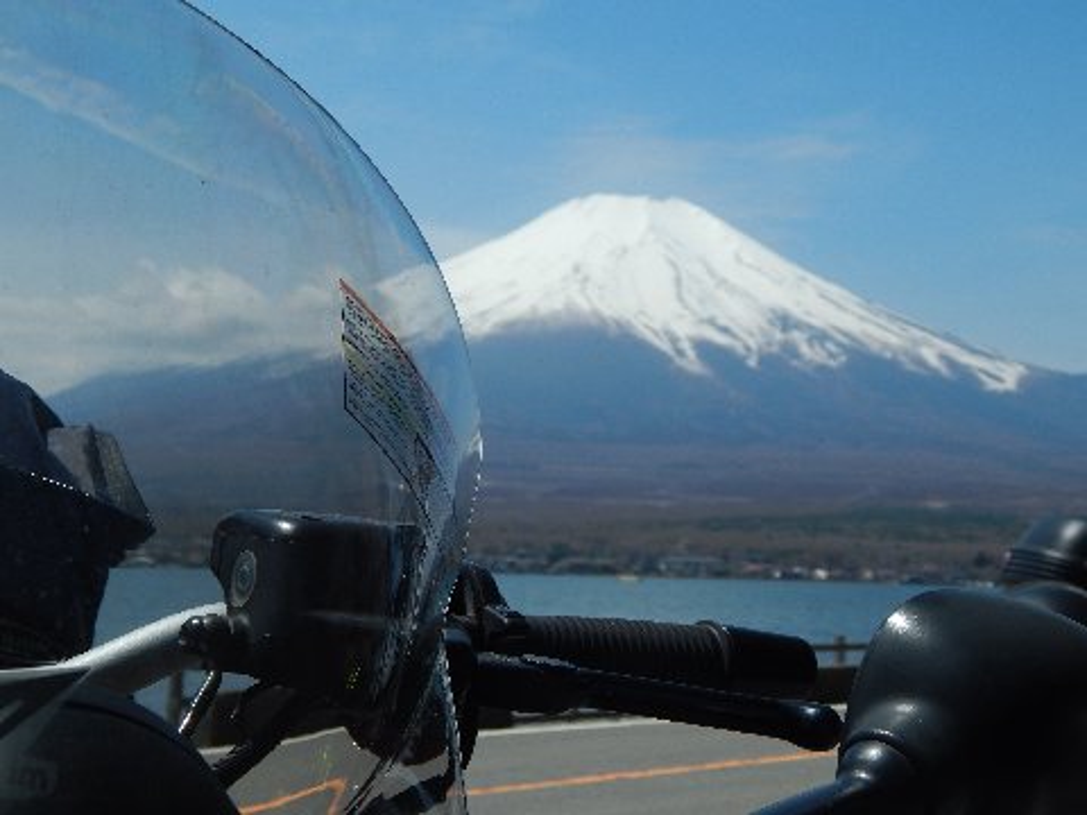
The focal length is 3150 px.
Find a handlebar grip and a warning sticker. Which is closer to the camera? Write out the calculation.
Handlebar grip: pixel (669, 653), depth ≈ 131.5 cm
Warning sticker: pixel (397, 408), depth ≈ 114.2 cm
Comparison: 114.2 < 131.5
Closer to the camera: warning sticker
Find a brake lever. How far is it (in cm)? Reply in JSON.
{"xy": [651, 700], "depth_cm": 120.3}
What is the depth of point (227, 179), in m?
1.08
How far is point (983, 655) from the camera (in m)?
1.13
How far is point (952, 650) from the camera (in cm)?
113.3
